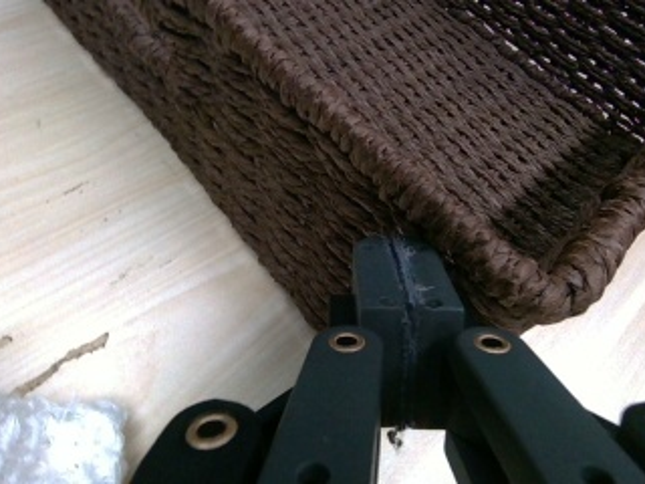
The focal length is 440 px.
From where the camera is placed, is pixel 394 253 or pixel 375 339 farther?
pixel 394 253

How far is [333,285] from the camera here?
0.17 metres

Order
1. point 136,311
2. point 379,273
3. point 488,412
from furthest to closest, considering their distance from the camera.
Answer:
point 136,311 > point 379,273 > point 488,412

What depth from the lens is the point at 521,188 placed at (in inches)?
10.00

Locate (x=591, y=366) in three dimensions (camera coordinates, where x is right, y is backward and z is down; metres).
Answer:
(0.130, -0.201, 0.060)

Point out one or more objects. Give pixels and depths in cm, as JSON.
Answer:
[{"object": "white knitted cloth", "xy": [17, 440], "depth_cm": 16.4}]

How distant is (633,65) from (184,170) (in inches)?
11.37

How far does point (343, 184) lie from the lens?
12.3 centimetres

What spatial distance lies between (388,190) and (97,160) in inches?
7.70

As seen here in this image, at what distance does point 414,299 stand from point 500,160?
0.712 ft

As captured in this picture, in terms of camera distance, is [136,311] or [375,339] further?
[136,311]

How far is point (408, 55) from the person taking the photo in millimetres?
306

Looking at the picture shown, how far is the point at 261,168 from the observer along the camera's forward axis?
0.17 metres

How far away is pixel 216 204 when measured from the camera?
22.6cm

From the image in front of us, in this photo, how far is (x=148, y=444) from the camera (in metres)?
0.17

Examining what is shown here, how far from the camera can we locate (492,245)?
86mm

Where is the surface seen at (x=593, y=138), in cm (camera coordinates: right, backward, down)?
(18.4, -28.3, -7.0)

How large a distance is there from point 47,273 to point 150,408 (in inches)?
3.14
